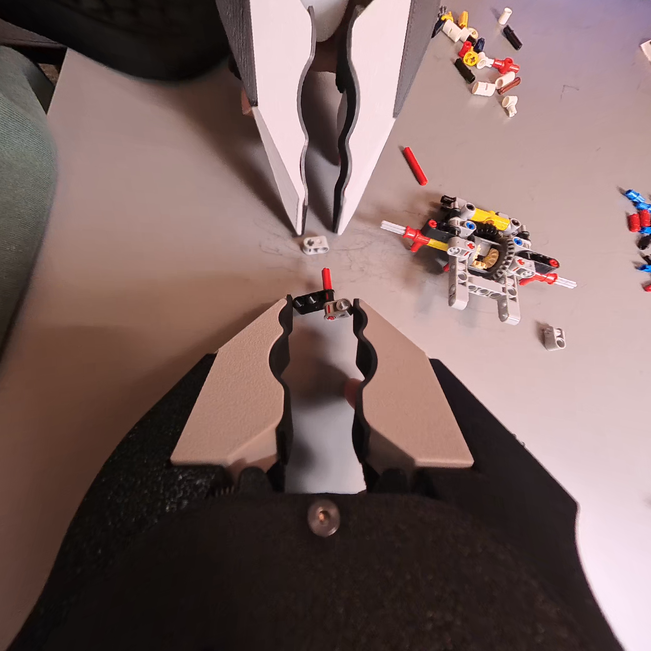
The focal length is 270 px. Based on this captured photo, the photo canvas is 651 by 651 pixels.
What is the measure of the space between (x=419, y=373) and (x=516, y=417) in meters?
0.13

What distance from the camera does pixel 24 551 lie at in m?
0.12

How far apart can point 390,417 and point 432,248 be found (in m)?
0.15

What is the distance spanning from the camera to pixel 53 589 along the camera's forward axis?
0.04 m

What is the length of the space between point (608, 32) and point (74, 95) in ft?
1.62

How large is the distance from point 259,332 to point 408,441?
0.06 m

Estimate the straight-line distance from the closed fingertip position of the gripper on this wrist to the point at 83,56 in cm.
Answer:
22.6

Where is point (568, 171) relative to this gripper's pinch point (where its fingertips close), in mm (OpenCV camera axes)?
(201, -113, 74)

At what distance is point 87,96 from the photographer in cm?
17.1

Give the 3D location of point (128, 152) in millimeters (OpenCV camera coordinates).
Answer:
(-120, -106, 167)

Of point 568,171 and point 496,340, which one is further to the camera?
point 568,171

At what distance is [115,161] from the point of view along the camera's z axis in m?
0.16

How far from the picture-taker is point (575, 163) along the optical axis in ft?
0.75

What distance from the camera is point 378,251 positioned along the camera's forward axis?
0.18m

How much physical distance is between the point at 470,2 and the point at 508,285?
298 millimetres

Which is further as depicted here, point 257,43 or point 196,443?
point 257,43

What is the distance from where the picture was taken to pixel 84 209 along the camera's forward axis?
0.15m

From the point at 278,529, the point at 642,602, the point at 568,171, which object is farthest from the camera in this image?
the point at 568,171

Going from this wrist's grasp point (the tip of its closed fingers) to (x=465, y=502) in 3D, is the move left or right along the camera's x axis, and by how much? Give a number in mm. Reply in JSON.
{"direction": "right", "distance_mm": 28}

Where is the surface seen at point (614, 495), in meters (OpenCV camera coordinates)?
(0.175, 0.103, 0.166)

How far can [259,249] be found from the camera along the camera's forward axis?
166mm

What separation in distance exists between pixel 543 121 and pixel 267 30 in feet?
0.83

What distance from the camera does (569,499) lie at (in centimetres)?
16.0

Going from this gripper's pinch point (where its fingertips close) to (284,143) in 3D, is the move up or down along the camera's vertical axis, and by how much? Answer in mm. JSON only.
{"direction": "up", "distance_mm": 74}

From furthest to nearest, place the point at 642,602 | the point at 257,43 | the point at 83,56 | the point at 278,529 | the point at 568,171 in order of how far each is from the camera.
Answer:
the point at 568,171
the point at 83,56
the point at 642,602
the point at 257,43
the point at 278,529

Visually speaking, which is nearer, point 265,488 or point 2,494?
point 265,488

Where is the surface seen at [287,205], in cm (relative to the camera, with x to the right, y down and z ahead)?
(-2.2, -6.8, 15.6)
